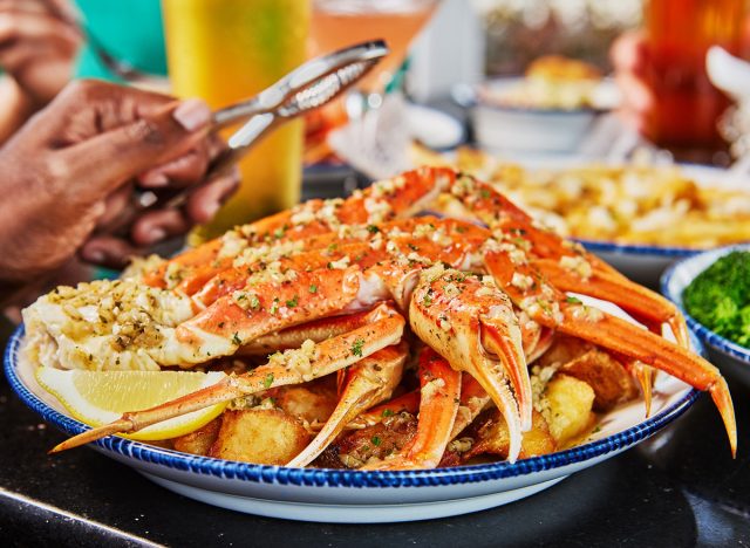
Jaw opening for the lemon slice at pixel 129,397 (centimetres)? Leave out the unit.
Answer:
2.4
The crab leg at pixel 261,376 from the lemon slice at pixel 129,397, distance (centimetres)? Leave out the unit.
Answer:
5.1
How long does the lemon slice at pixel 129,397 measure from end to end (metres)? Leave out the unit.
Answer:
0.070
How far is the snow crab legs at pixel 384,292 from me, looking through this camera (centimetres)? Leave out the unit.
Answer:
54.4
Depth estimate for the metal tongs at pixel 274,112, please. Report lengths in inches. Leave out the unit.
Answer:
27.6
